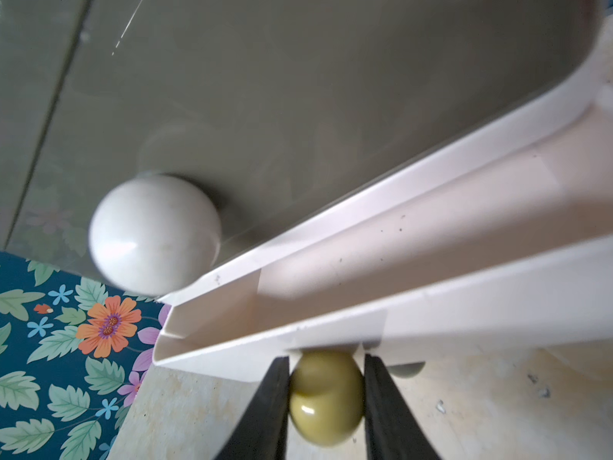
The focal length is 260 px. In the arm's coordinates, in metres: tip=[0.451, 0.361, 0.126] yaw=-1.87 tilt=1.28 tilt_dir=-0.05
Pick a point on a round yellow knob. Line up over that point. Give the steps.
Round yellow knob: at (325, 414)
Going straight down, the gripper lands at: (321, 371)
Gap right in the picture: about 0.007 m
Gap up in the picture: about -0.013 m
Picture right, in the arm's axes = (cos(yaw), sin(yaw)) = (cos(-1.87), sin(-1.87)) = (-0.295, -0.956)
Picture up, in the arm's axes = (-sin(yaw), cos(yaw)) = (0.956, -0.295)
Move = gap right * picture right + gap up * picture up = 0.007 * (-0.295, -0.956) + (-0.013) * (0.956, -0.295) = (-0.014, -0.003) m
Target = tip + move = (0.451, 0.361) + (-0.014, -0.003) = (0.437, 0.358) m
Distance to move = sqrt((-0.014)^2 + (-0.003)^2) = 0.014 m
Lined up before the move (within 0.02 m)? 0.014 < 0.02, so yes
